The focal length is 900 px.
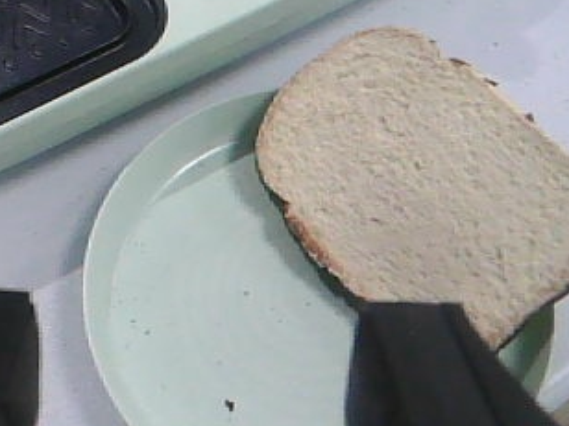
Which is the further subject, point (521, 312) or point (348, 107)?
point (348, 107)

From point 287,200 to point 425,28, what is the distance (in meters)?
0.14

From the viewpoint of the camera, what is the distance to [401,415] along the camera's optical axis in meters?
0.10

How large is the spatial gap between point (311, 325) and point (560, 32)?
7.99 inches

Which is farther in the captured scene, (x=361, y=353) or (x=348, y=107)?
(x=348, y=107)

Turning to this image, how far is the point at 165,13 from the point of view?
0.37 meters

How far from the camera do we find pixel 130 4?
0.38 m

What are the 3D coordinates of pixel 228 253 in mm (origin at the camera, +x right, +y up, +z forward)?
(-24, -17, 386)

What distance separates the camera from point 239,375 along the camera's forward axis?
0.36 m

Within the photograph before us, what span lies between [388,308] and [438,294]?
252mm

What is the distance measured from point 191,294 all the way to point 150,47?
0.10 metres

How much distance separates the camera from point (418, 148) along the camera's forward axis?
0.38 metres

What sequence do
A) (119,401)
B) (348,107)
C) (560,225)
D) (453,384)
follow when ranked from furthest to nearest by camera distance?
(348,107), (560,225), (119,401), (453,384)

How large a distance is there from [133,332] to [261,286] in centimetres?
5.6

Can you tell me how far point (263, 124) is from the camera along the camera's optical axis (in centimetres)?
38.5

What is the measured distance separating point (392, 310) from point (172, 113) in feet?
1.05

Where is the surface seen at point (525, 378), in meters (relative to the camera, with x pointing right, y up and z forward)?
(0.091, -0.063, 0.361)

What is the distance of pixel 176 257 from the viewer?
0.38 m

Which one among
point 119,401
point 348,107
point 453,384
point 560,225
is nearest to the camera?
point 453,384

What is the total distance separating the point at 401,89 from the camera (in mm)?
383

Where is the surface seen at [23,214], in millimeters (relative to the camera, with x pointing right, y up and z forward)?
(-114, -1, 390)

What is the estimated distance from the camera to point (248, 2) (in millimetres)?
379
